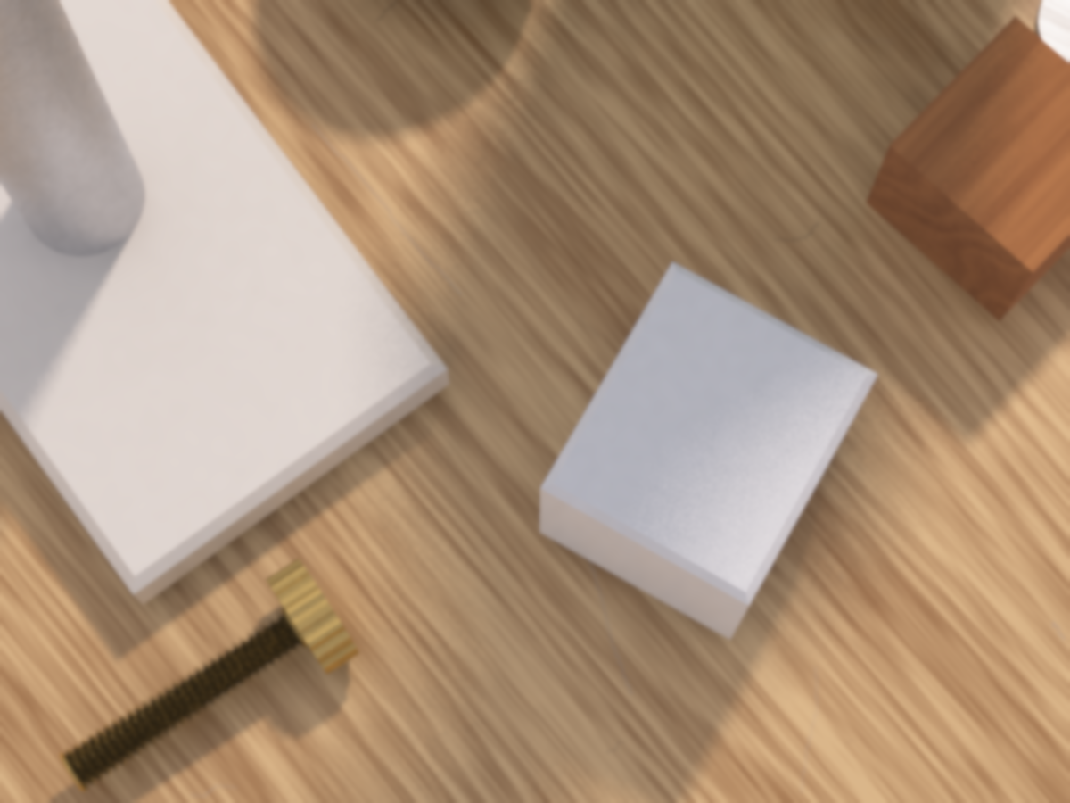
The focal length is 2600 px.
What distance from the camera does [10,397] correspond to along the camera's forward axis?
441 millimetres

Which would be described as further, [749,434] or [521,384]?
[521,384]

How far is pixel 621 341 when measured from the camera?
0.459m

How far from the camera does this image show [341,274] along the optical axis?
0.446 meters

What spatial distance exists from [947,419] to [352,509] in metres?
0.105

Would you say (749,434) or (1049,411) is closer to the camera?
(749,434)

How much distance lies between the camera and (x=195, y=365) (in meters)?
0.442

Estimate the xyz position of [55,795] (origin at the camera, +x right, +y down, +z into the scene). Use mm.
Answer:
(-81, 67, 441)

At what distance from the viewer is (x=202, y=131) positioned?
452 millimetres

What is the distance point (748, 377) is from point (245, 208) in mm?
95

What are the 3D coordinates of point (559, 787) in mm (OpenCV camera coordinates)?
(4, 66, 441)

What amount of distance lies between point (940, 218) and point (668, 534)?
0.078 meters

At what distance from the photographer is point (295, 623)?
42.9 cm

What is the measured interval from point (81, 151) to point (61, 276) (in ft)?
0.159

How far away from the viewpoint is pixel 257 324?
44.4 cm

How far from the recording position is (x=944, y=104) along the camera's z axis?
43.5cm

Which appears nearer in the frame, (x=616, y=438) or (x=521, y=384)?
(x=616, y=438)
